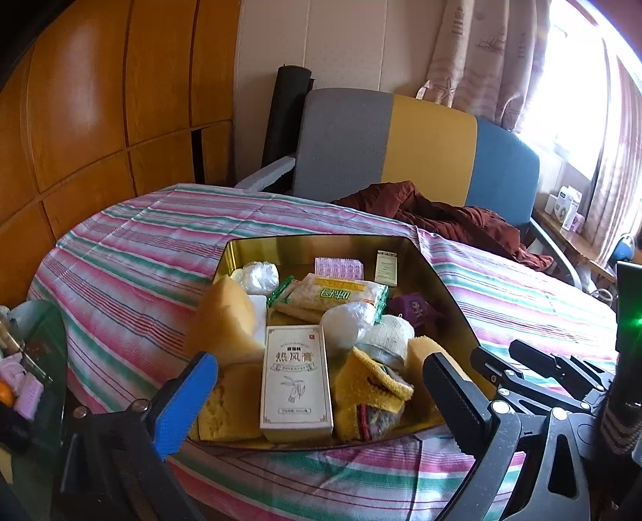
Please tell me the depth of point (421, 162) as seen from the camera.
Roughly 85.1 centimeters from the viewpoint.
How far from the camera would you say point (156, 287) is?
Point (156, 287) sits about 31.6 centimeters away.
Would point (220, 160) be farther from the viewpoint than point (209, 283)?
yes
